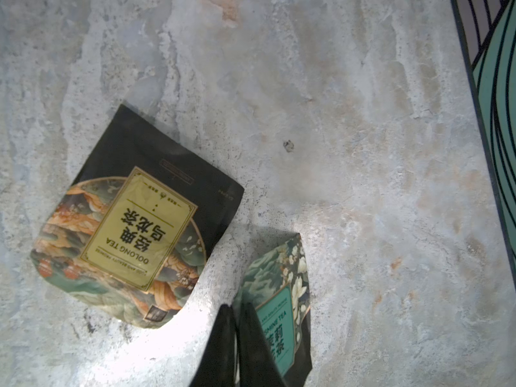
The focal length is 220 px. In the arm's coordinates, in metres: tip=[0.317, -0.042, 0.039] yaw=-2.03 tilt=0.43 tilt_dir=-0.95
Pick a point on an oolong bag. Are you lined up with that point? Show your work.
Oolong bag: at (137, 223)
Spot straight below the gripper: (231, 308)
Offset right in the picture: about -0.045 m
Offset up in the picture: about 0.032 m
Picture right, in the arm's axes = (cos(yaw), sin(yaw)) = (cos(-2.03), sin(-2.03)) = (-0.443, -0.896)
Picture up, in the arm's axes = (-sin(yaw), cos(yaw)) = (0.896, -0.443)
Move = offset right * picture right + offset up * picture up = -0.045 * (-0.443, -0.896) + 0.032 * (0.896, -0.443) = (0.049, 0.026) m
New position = tip + move = (0.317, -0.042) + (0.049, 0.026) = (0.366, -0.016) m
Distance to move = sqrt(0.049^2 + 0.026^2) = 0.055 m
Lined up (within 0.02 m)? 0.055 >= 0.02, so no
